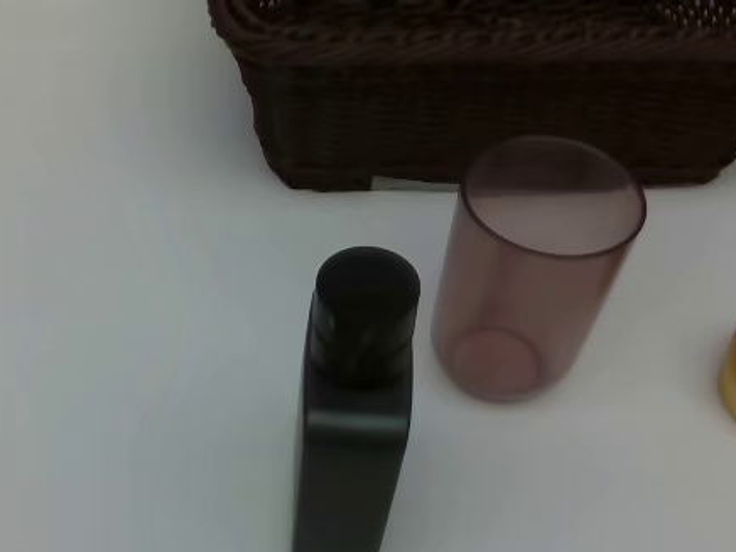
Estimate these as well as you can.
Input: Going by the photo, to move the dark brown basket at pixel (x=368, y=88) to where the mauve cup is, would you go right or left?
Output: right
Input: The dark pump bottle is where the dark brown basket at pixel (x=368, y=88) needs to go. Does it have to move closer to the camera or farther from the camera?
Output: closer
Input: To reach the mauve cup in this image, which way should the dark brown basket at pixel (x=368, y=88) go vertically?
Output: down
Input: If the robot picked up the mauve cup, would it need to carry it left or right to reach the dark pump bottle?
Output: left
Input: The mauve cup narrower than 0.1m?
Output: yep
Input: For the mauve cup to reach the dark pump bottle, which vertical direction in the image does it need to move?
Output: down
